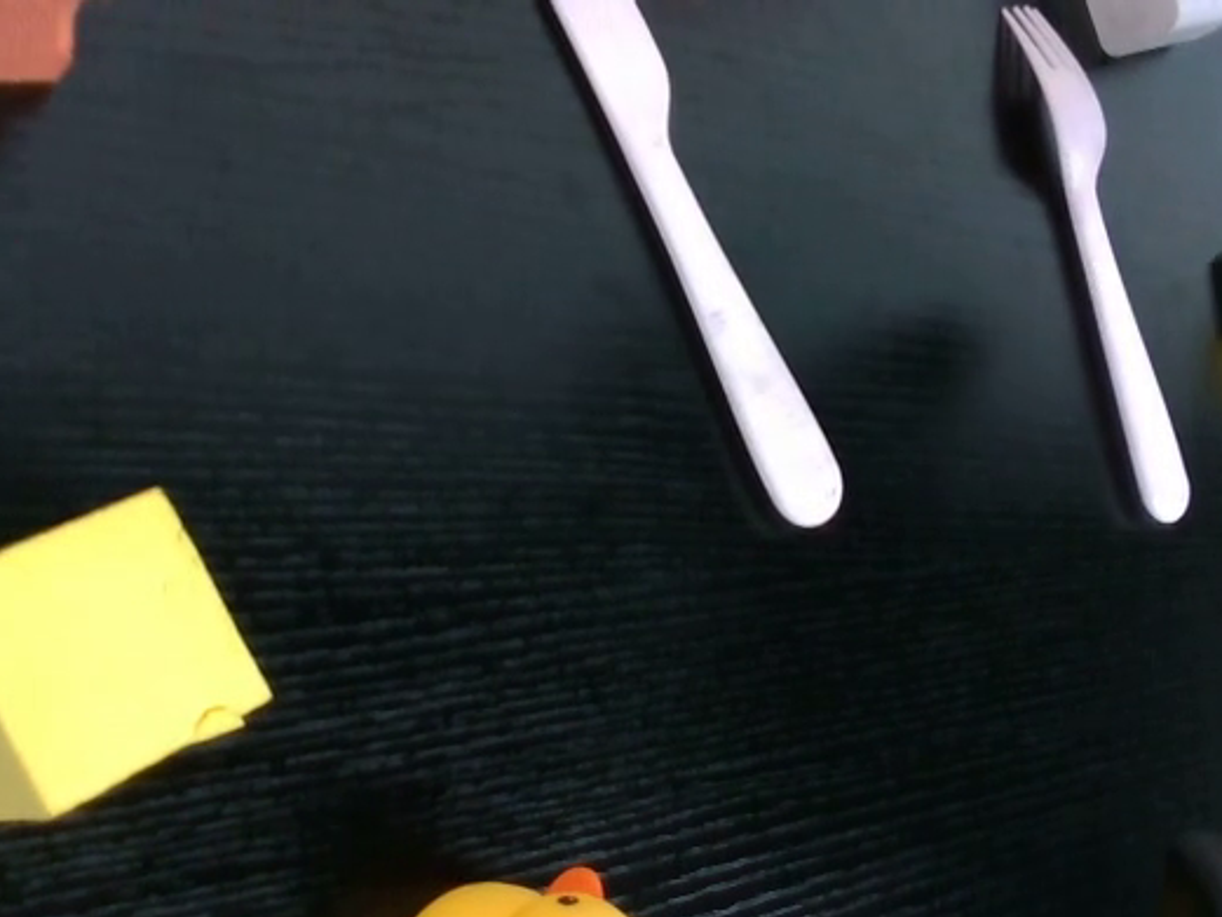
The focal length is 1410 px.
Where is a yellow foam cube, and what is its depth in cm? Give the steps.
Pixel: (113, 662)
Edge pixels: (24, 543), (135, 771)
Span in the image = √((135 - 24)² + (771 - 543)²) = 254 px
True span ≈ 3.6 cm
Depth = focal length × true span / span in the image = 1410 × 3.6 / 254 = 20.0 cm
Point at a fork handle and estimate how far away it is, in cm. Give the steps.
Pixel: (1152, 444)
Edge pixels: (1077, 183), (1174, 522)
Span in the image = √((1174 - 1077)² + (522 - 183)²) = 353 px
True span ≈ 11.5 cm
Depth = focal length × true span / span in the image = 1410 × 11.5 / 353 = 45.9 cm
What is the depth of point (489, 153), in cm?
32.7
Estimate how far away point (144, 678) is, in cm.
20.6
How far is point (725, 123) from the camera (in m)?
0.378
